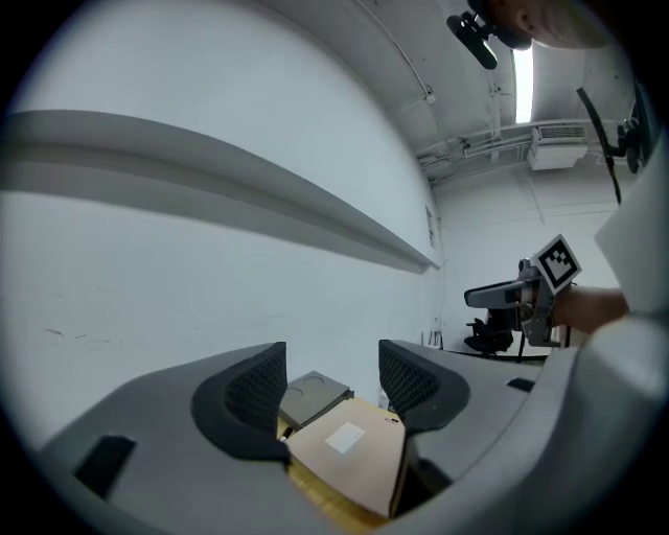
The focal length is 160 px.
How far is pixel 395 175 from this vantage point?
103.2cm

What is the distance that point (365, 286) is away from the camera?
909 mm

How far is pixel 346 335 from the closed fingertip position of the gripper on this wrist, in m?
0.726

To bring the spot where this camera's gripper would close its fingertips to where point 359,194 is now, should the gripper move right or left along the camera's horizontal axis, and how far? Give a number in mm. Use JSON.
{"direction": "right", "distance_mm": 95}

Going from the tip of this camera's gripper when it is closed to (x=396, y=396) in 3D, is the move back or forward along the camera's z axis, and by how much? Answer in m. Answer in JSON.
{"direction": "back", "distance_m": 0.040}

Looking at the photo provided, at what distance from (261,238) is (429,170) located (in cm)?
282.8

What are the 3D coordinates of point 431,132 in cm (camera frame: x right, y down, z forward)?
(123.3, -172.3, 146.3)

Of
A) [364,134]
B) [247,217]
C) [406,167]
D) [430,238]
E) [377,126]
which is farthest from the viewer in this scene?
[430,238]

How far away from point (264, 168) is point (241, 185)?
5.02 inches

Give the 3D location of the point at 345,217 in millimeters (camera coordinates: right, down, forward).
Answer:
(48, -222, 701)

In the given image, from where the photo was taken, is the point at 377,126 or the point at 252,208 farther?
the point at 377,126

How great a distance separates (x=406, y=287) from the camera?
4.606 ft

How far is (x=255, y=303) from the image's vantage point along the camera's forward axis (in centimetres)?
46.8

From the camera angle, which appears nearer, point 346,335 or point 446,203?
point 346,335

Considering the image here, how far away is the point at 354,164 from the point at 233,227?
565 mm

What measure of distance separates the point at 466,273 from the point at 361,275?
2.180 meters

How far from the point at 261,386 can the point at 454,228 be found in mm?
3020

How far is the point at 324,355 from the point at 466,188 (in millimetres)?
3215

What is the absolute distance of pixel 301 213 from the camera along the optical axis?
24.07 inches

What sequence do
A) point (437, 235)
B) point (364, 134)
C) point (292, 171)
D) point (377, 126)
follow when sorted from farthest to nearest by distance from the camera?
point (437, 235), point (377, 126), point (364, 134), point (292, 171)

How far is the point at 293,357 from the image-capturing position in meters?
0.543

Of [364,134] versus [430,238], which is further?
[430,238]

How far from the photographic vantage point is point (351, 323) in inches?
31.58

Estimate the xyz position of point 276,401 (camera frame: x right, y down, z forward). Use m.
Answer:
(-0.034, 0.078, 0.071)

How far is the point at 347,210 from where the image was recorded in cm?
62.8

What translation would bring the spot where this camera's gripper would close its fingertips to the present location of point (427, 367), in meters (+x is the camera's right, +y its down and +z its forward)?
(0.031, -0.011, -0.056)

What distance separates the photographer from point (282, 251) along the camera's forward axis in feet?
1.798
